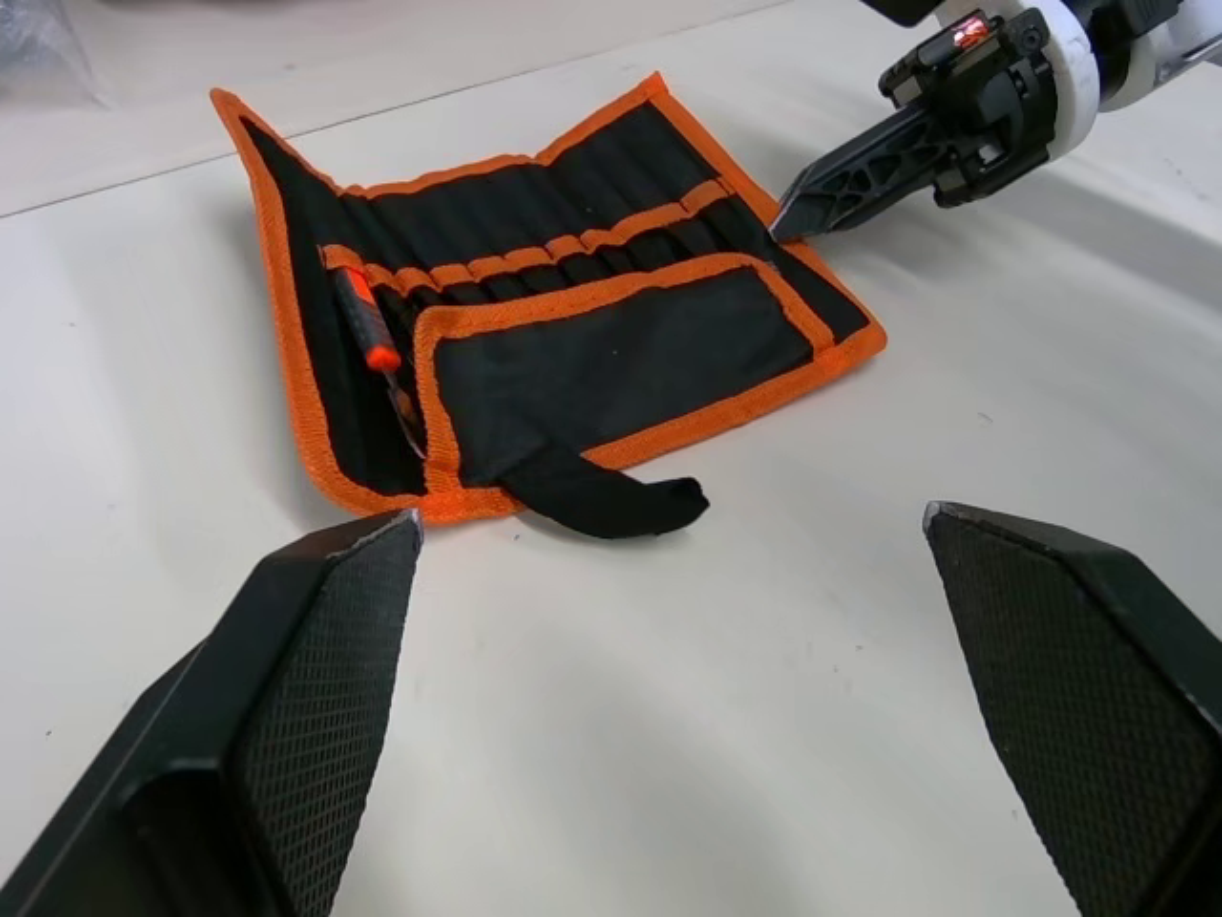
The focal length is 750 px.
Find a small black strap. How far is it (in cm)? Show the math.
Position in the image: (596, 501)
Endpoints: (505, 473), (694, 520)
Apparent size = sqrt((694 - 505)^2 + (520 - 473)^2) = 195 px
Real size ≈ 5.4 cm
Depth = focal length * real size / apparent size = 750 * 5.4 / 195 = 20.8 cm
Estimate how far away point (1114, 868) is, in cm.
6.6
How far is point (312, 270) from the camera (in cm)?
23.1
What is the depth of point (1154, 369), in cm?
28.2
